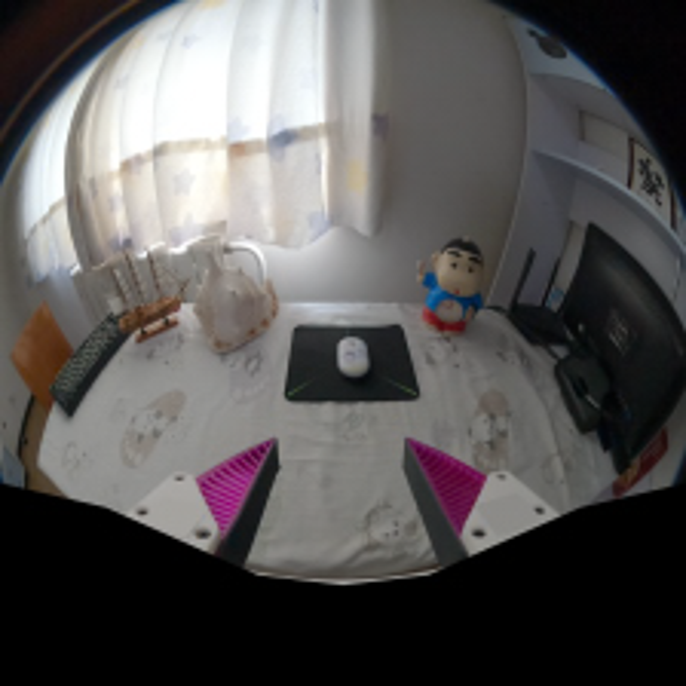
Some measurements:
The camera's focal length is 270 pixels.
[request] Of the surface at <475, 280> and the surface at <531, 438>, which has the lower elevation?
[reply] the surface at <531, 438>
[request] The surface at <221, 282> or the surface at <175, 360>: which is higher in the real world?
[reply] the surface at <221, 282>
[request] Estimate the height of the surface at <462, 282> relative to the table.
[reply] about 151 mm
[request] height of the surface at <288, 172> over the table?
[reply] about 312 mm
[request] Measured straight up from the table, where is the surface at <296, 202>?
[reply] about 233 mm
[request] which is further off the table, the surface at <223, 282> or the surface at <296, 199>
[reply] the surface at <296, 199>
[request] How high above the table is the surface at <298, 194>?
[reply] about 255 mm
